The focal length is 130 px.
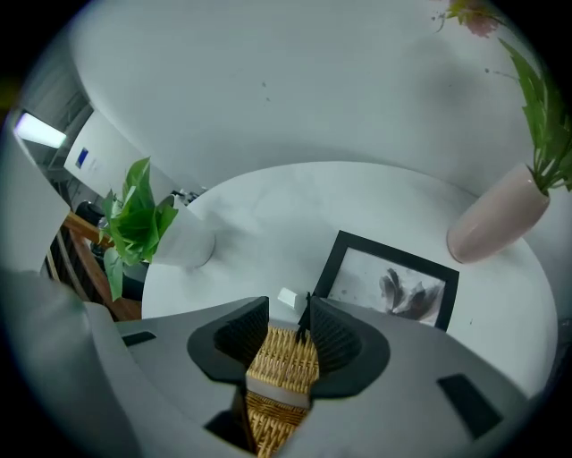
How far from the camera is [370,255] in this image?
0.137 metres

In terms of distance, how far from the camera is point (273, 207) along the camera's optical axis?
0.226 meters

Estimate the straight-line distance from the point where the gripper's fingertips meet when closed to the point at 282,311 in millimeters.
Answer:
61

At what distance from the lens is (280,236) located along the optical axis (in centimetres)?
19.6

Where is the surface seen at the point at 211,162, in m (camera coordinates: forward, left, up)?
(0.459, 0.302, 0.273)

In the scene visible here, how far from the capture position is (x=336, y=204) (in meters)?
0.188

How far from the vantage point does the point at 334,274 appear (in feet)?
0.462

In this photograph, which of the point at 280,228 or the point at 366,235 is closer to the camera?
the point at 366,235

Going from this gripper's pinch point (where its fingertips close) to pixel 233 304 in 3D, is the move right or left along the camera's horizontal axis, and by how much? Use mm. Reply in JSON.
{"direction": "left", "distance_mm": 32}

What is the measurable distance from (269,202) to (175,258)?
0.178 m

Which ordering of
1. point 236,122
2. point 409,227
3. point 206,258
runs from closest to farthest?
point 409,227 → point 206,258 → point 236,122

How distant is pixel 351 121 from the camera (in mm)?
161

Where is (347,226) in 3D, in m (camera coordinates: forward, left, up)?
(0.167, -0.078, 0.006)

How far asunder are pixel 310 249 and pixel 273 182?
0.523 ft

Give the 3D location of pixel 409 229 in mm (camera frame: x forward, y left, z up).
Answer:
(136, -154, 2)

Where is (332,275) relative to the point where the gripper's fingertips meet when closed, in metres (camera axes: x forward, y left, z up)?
(0.034, -0.057, 0.004)

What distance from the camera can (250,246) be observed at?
20.6 cm

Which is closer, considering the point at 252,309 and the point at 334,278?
the point at 252,309

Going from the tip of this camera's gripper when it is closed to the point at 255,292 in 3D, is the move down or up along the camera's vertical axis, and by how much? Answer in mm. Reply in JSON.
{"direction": "down", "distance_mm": 30}

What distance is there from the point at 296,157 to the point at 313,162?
2.24 inches

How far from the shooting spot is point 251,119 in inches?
9.36

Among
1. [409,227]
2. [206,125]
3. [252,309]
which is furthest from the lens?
[206,125]

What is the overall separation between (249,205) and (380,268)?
0.229 metres

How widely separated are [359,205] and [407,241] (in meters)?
0.078

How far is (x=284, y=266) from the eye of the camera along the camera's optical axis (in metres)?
0.174

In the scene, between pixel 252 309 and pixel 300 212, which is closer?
pixel 252 309

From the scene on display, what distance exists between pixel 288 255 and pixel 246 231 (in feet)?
0.295
